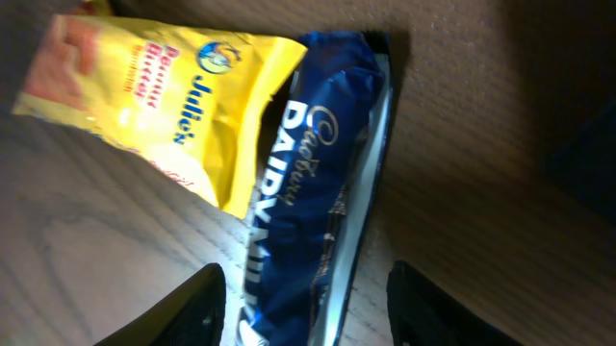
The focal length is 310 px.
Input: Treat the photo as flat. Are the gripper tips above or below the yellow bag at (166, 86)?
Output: below
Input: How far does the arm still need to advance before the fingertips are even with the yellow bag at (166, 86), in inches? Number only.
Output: 1.4
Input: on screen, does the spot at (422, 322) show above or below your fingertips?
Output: below
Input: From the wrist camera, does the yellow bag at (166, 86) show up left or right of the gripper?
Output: left
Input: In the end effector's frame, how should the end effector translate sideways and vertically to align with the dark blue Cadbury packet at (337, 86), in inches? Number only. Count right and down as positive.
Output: 0.4, -2.2
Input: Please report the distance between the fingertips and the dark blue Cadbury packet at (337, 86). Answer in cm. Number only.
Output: 6.2
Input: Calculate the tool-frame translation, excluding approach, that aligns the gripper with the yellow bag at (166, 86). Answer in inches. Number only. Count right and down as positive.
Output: -1.9, -2.1
